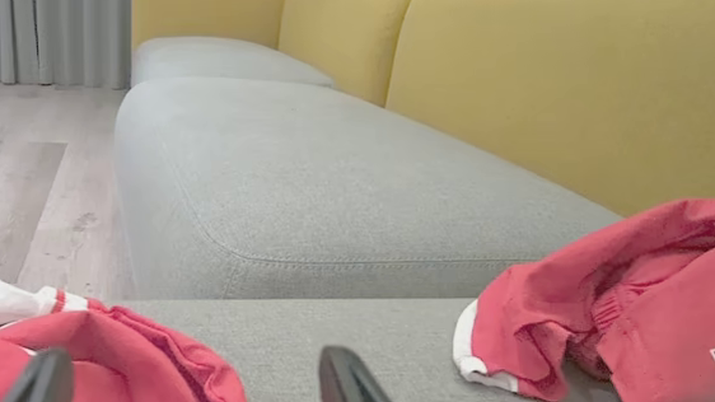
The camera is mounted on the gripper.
How far does the surface at [229, 191] lie from the point of view of this shot?
(A) 0.367 meters (B) 0.699 meters
-> (B) 0.699 meters
Depth to the surface at [414, 19], please.
(A) 1.619 meters (B) 0.932 meters (C) 4.885 meters (D) 2.813 meters
-> (A) 1.619 meters
Quick check: how far is the surface at [463, 326] from the surface at [213, 69]?
(A) 1.561 meters (B) 5.048 meters (C) 9.078 meters (D) 2.807 meters
-> (A) 1.561 meters
what is distance between the surface at [414, 19] and the surface at [630, 355]
(A) 1.404 meters (B) 3.072 meters (C) 6.721 meters
-> (A) 1.404 meters
